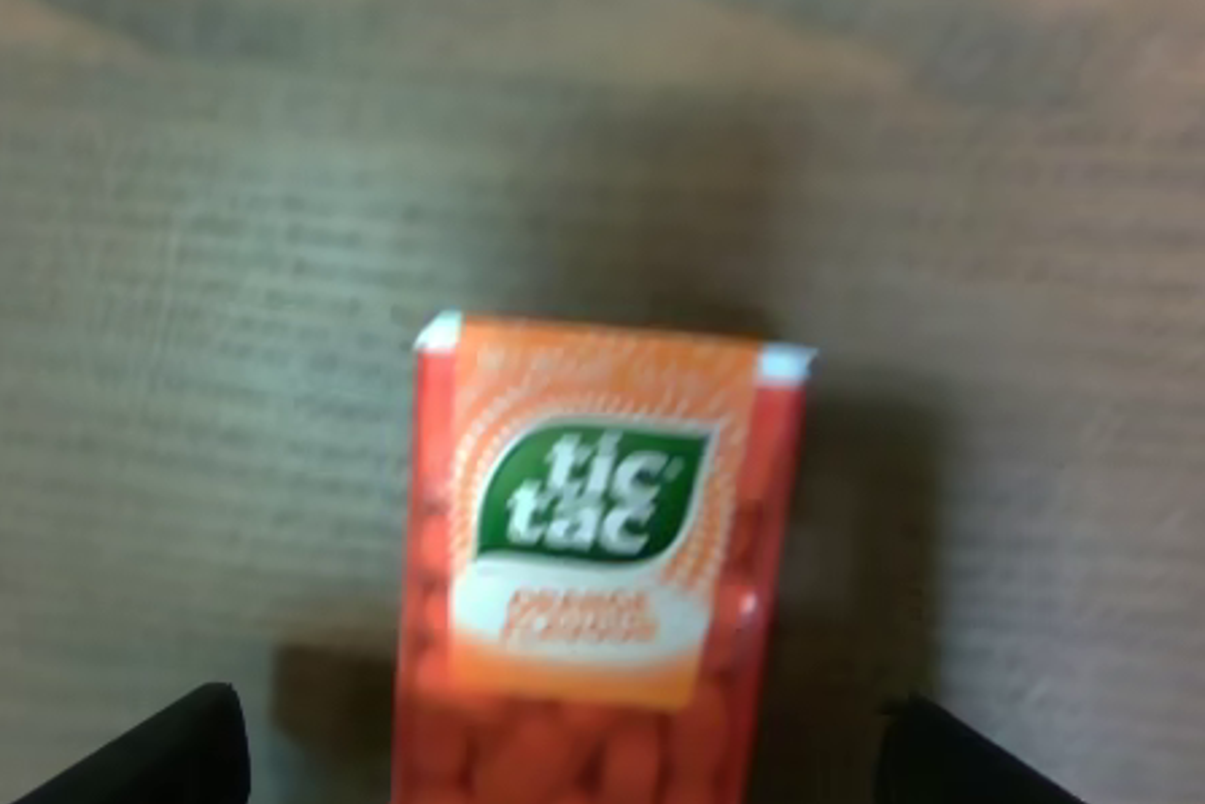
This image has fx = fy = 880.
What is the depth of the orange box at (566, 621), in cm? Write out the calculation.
Physical size ≈ 3.5 cm
Edge pixels: (406, 608), (763, 639)
Apparent size = √((763 − 406)² + (639 − 608)²) = 358 px
Depth = focal length × physical size / apparent size = 880 × 3.5 / 358 = 8.6 cm
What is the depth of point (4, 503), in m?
0.100
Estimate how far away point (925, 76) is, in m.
0.091
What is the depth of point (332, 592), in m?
0.100
